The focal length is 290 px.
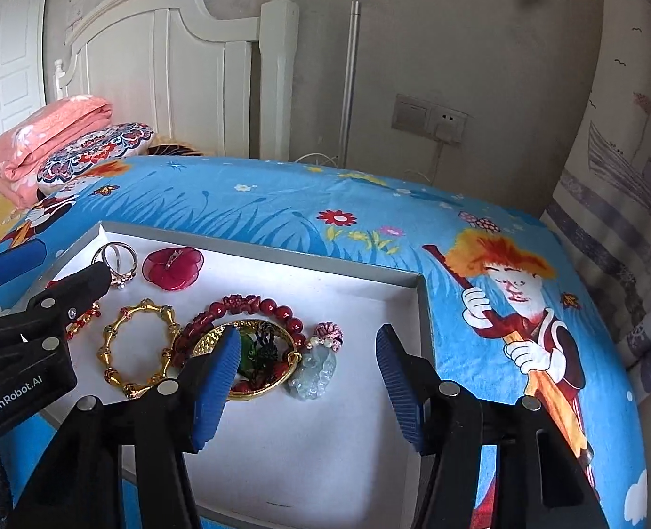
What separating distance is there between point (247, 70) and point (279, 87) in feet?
0.39

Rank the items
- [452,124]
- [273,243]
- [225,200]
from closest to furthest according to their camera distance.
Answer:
[273,243], [225,200], [452,124]

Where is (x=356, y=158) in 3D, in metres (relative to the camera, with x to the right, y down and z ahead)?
(0.082, -0.272, 0.713)

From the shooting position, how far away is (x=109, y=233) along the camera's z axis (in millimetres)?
217

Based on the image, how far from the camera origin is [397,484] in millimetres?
115

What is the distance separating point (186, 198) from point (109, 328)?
20.1 centimetres

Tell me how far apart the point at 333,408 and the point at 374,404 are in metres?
0.02

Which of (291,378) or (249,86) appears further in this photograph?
(249,86)

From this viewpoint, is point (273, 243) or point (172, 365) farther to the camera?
point (273, 243)

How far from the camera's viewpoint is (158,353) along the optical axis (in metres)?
0.16

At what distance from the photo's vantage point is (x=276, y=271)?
210 millimetres

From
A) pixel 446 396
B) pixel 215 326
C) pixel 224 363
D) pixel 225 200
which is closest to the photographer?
pixel 446 396

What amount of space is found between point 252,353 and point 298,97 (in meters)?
0.70

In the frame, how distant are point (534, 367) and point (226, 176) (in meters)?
0.40

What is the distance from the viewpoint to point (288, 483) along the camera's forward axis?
11.3 cm

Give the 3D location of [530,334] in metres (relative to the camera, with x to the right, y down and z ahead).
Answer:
(0.179, 0.061, 0.202)

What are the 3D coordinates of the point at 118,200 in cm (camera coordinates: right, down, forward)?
(-26.6, -8.2, 29.9)

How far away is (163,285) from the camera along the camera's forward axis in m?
0.19

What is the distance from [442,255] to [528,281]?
0.11m

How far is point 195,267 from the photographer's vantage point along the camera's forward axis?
197 mm

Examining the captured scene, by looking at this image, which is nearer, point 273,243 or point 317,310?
point 317,310

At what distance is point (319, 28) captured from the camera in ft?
1.75

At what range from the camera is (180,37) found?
0.59 meters
